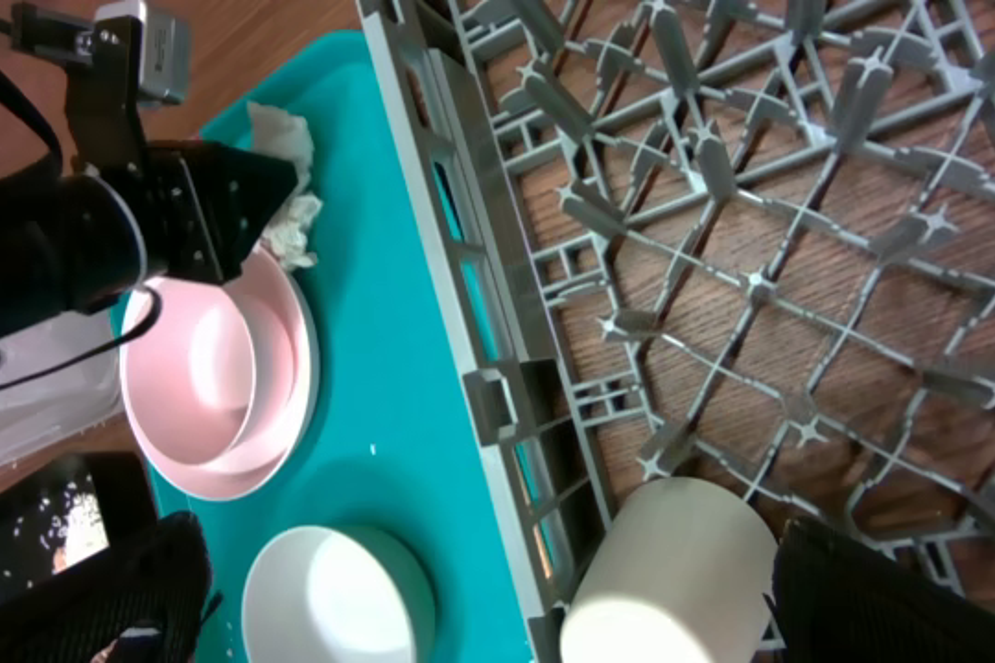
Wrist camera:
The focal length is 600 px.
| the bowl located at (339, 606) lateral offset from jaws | 9.6 cm to the left |
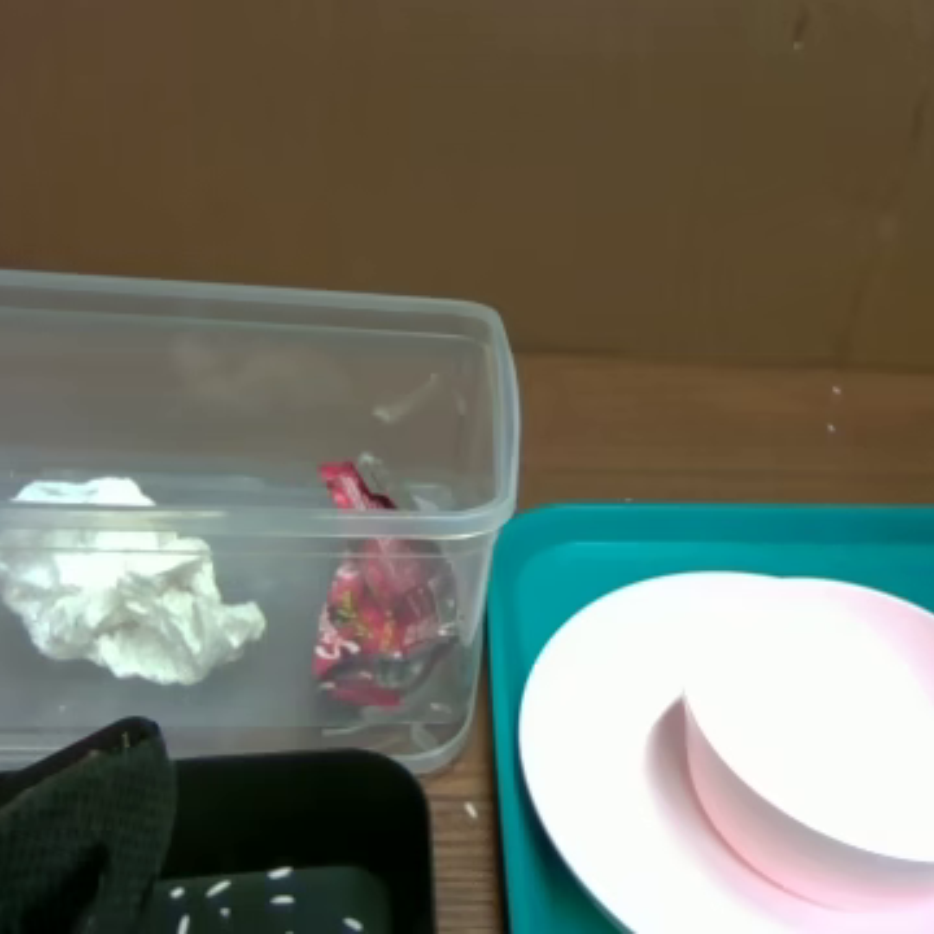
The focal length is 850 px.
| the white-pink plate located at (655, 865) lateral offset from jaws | 2.4 cm to the right |
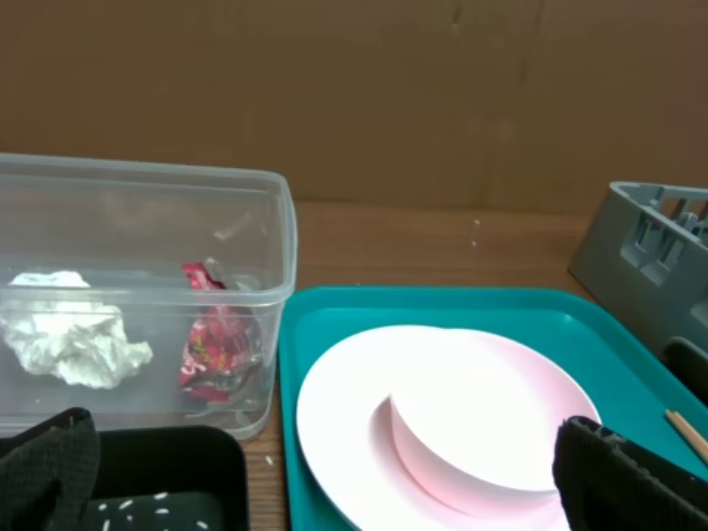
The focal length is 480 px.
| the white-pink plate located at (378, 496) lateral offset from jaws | 2.7 cm to the right |
